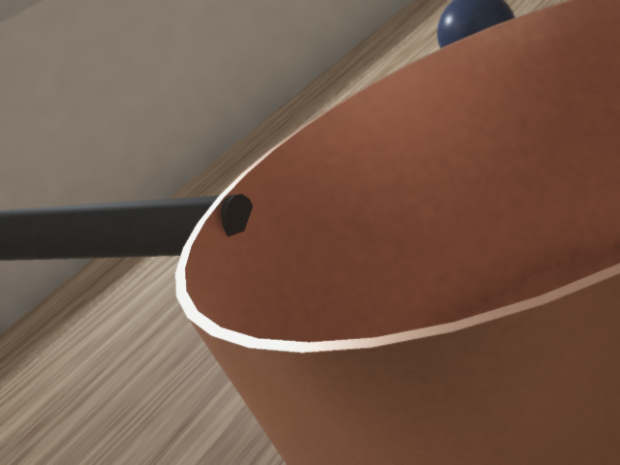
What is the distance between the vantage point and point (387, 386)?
0.164m

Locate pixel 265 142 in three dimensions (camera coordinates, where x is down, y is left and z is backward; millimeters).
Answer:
(-86, 42, -768)

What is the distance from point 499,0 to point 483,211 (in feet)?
1.082

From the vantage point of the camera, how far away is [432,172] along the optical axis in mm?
340

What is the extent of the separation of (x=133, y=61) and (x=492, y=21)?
0.340 metres

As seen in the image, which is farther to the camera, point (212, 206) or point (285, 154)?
point (285, 154)

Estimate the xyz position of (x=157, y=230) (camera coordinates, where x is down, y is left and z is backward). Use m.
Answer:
(-0.001, 0.056, -0.295)

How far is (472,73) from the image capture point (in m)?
0.325

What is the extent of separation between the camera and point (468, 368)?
0.155m

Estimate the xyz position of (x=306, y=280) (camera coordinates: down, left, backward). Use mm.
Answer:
(19, 1, -316)

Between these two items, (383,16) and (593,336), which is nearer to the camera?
(593,336)

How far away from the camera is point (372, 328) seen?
0.340 meters

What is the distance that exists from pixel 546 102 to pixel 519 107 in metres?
0.011

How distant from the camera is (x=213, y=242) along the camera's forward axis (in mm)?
273

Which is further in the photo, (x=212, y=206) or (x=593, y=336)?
(x=212, y=206)

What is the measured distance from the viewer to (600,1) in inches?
11.51

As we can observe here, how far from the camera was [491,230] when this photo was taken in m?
0.352

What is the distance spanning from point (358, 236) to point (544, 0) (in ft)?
1.677

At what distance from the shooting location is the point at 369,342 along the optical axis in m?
0.161

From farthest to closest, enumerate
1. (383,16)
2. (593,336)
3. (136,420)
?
(383,16), (136,420), (593,336)

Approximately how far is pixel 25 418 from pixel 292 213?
0.266m

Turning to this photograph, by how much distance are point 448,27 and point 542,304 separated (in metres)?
0.514

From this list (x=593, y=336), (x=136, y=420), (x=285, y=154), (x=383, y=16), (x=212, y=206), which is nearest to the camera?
(x=593, y=336)
